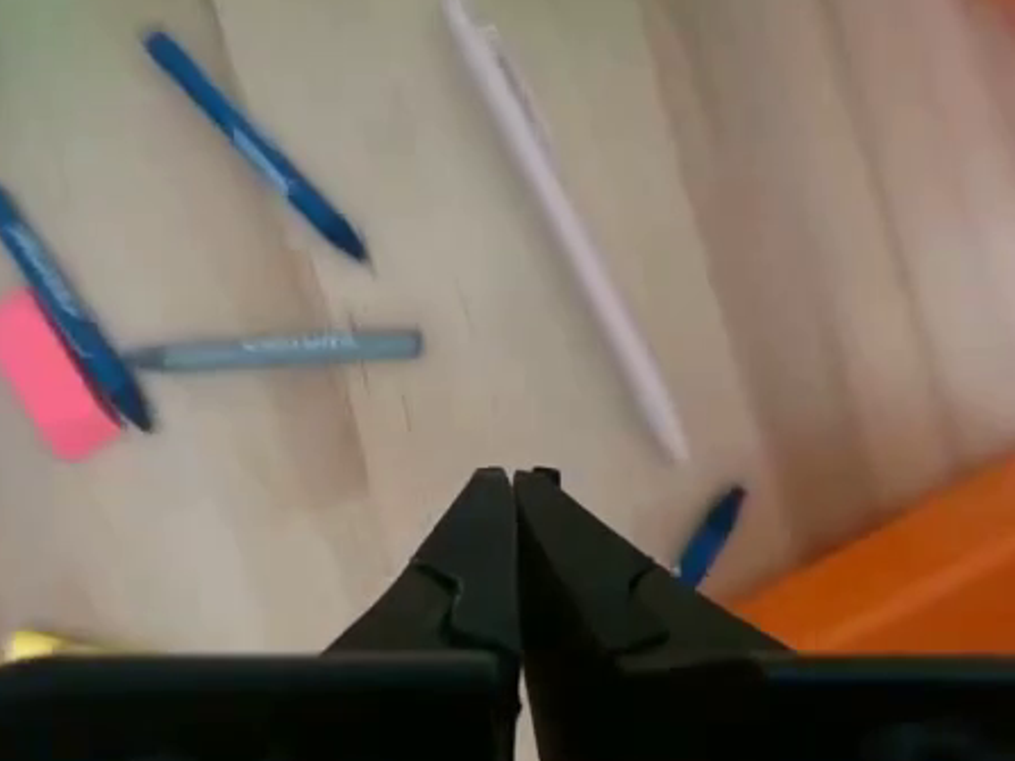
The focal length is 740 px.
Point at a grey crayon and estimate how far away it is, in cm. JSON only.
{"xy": [328, 346], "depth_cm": 21.2}
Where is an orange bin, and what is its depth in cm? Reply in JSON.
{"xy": [1000, 598], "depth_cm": 20.3}
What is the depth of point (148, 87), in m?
0.214
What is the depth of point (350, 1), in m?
0.210
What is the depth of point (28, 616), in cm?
22.4
